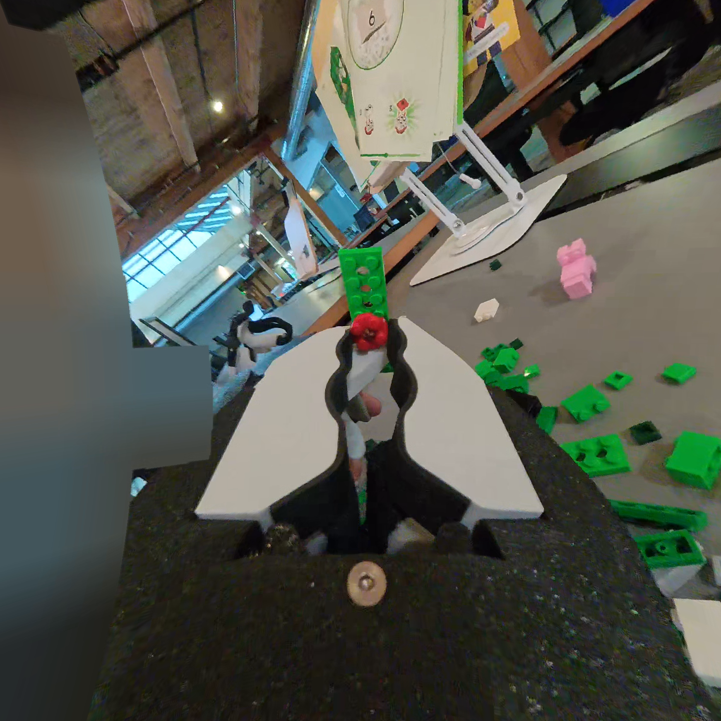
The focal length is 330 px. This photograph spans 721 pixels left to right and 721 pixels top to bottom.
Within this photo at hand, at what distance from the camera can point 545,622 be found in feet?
0.150

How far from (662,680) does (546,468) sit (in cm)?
3.3

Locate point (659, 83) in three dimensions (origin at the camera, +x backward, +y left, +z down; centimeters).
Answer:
(-143.5, -135.8, -125.8)

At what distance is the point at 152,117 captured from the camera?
4.201 metres

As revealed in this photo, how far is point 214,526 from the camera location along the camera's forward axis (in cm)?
6.3

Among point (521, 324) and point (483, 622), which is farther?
point (521, 324)

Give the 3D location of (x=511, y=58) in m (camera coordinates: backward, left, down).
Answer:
(-2.128, -1.003, -2.003)

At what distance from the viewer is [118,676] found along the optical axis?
1.70 inches

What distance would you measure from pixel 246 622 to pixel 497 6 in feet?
1.339

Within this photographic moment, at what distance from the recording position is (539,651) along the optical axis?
0.043 meters

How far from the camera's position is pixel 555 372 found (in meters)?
0.192

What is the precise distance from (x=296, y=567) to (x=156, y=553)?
0.085 feet

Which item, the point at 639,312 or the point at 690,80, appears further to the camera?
the point at 690,80

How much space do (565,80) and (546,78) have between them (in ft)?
0.989

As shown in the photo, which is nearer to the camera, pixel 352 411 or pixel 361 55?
pixel 352 411

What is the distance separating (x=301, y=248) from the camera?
3.778ft

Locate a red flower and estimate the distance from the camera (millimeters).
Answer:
(368, 332), 137 millimeters

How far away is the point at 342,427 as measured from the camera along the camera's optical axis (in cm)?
8.2
